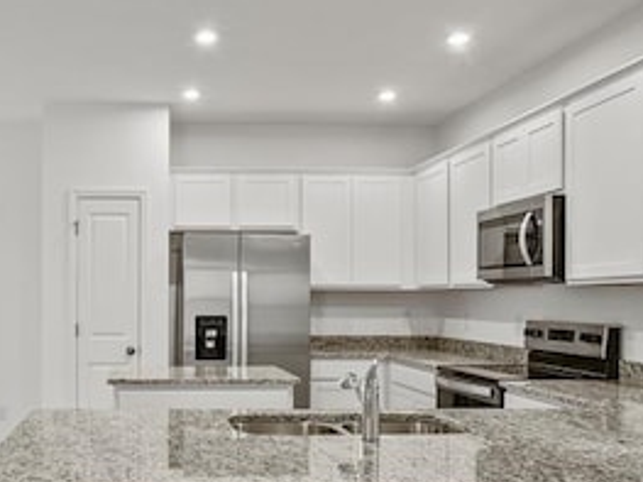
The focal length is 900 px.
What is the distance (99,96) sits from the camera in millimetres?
5921

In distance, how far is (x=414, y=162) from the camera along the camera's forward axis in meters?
7.13

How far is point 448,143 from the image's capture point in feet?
22.6

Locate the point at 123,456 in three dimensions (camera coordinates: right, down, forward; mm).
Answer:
(-461, 504, 2039)

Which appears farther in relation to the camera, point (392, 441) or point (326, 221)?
point (326, 221)

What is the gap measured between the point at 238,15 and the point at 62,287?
2507mm

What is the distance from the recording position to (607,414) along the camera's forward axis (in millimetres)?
3129

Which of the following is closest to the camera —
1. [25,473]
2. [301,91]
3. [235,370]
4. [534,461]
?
[25,473]

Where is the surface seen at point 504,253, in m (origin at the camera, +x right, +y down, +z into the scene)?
(0.94, 0.08, 5.03)

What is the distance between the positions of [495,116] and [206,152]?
6.69ft

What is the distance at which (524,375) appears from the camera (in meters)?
5.17

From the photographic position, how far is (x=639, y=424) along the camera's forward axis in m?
2.84

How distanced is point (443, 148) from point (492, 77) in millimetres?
1285

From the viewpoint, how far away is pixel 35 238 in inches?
267

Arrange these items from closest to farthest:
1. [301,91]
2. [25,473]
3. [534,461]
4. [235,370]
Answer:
[25,473], [534,461], [235,370], [301,91]

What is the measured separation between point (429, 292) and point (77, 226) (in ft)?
9.13

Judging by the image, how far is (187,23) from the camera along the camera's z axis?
448cm

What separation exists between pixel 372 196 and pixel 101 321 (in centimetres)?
212

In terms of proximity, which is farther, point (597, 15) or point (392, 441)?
point (597, 15)

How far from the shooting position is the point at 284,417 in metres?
2.79

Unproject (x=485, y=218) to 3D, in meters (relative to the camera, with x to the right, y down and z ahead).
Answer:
(0.89, -0.11, 5.36)

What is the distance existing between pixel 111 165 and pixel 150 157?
27 centimetres

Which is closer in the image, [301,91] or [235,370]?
[235,370]
